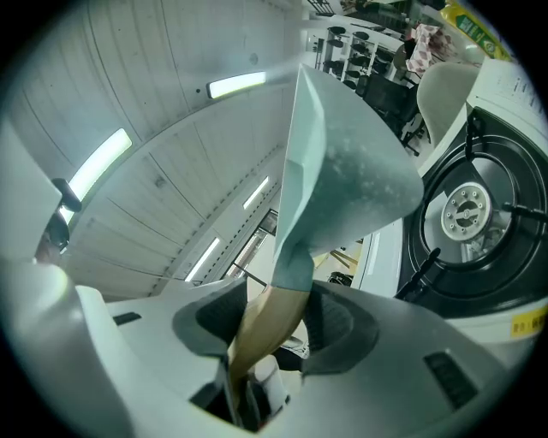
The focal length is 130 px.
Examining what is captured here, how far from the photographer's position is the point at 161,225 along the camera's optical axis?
1.63m

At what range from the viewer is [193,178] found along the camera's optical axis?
184.0cm

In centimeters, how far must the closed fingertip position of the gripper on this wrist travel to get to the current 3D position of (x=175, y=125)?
175.2

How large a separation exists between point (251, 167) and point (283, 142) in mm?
1590

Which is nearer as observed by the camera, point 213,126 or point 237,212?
point 213,126

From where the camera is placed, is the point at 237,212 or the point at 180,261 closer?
the point at 180,261

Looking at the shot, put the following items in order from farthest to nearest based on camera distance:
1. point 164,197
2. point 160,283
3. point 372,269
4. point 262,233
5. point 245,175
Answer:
point 262,233
point 245,175
point 160,283
point 164,197
point 372,269

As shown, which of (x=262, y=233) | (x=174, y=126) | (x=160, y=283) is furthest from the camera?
(x=262, y=233)

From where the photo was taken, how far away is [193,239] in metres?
2.37

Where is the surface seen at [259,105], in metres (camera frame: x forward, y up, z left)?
(2.143, 2.319, 0.284)

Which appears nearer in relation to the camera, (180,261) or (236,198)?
(180,261)

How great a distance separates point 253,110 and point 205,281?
4.73 m

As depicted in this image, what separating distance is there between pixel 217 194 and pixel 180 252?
56.13 inches

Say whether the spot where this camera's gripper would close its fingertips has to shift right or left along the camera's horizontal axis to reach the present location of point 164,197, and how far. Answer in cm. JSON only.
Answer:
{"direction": "left", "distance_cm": 154.9}

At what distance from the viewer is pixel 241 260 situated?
4131 millimetres

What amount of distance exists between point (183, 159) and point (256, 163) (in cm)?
203.6

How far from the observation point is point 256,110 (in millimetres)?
2168

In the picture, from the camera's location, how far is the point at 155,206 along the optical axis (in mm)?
1429

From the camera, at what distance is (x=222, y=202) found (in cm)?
279.2

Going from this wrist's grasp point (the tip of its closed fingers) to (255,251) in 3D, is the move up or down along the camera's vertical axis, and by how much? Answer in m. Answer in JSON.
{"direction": "down", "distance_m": 1.054}

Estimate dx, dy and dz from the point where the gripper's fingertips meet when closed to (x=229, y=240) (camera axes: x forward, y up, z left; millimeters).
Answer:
(3843, -658, 1414)

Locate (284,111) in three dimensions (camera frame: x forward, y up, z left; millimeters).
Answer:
(2884, 2879, -294)

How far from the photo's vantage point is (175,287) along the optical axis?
2.26 metres

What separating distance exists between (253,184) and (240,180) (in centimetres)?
42.6

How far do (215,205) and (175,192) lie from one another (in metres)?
1.01

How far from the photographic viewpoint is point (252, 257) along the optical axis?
4.20 meters

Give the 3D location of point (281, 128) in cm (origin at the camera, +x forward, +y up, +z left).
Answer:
(339.0, 267.8, -22.4)
